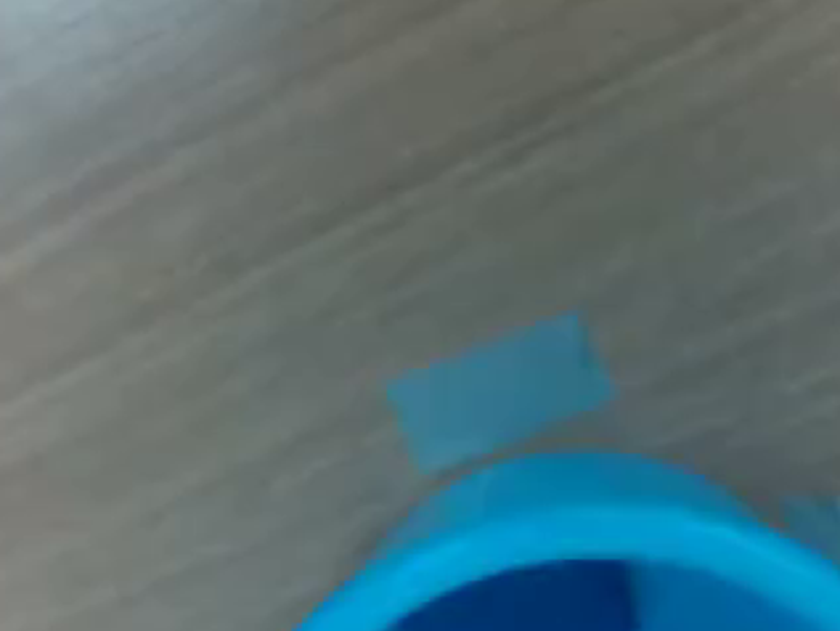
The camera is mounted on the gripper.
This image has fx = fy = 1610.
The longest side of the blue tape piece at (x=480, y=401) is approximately 1.3 inches.
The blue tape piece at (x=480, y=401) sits 10.3 inches from the camera.
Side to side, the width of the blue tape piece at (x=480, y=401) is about 0.6 inches.
